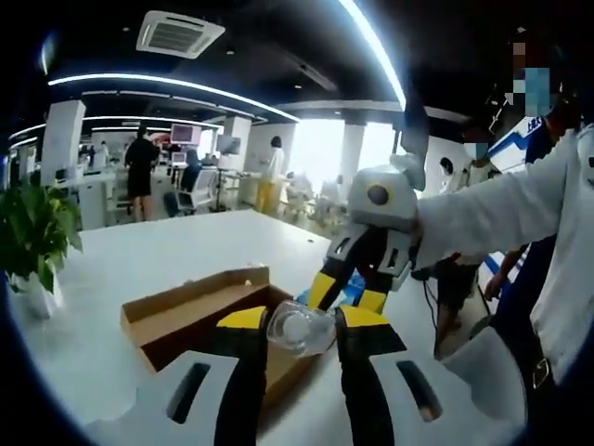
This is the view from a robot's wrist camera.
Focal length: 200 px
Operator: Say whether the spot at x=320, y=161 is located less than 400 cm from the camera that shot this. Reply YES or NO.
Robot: NO.
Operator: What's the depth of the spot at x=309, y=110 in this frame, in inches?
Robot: 184.9 in.
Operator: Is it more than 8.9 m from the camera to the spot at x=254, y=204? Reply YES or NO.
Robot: NO.
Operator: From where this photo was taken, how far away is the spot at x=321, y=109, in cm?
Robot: 450.7 cm.
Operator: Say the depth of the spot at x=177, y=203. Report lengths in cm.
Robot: 234.3 cm.
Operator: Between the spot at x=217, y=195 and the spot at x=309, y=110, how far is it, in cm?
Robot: 327.0 cm.
